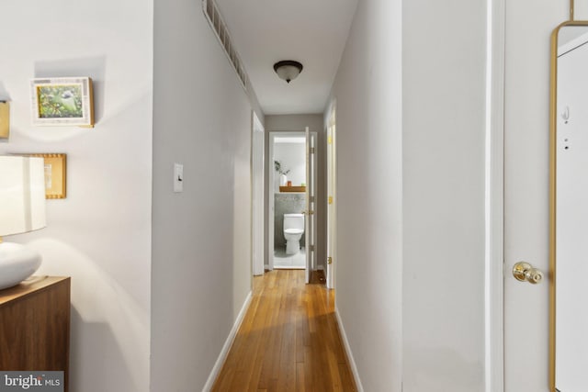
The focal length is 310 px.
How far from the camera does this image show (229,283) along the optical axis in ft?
8.20

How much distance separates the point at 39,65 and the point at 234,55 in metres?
1.60

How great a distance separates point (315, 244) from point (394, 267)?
336cm

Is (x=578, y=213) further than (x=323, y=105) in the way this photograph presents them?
No

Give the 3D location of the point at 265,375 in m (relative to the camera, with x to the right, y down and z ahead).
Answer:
(-0.19, 1.22, 2.10)

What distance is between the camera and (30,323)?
3.33 ft

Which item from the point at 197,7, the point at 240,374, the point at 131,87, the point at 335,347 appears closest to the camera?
the point at 131,87

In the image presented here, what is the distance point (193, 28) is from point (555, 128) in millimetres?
1657

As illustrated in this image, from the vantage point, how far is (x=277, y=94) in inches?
152

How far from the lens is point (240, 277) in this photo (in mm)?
2967

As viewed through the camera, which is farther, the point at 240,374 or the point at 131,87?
the point at 240,374

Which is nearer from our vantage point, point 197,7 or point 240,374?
point 197,7

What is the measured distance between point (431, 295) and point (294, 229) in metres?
4.87

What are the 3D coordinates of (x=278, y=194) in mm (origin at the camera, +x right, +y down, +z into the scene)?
(-329, -40, 6707)

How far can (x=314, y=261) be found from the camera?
185 inches

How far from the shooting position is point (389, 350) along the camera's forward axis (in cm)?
131

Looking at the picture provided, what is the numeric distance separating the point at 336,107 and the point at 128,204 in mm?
2336

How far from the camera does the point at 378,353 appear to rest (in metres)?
1.50

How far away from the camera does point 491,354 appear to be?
1108mm

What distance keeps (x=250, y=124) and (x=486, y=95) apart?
2646mm

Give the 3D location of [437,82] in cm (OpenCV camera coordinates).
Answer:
(52, -41, 113)

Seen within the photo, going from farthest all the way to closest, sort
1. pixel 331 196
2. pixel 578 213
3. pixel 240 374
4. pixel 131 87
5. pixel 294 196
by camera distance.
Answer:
pixel 294 196, pixel 331 196, pixel 240 374, pixel 131 87, pixel 578 213

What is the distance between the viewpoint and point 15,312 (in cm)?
96
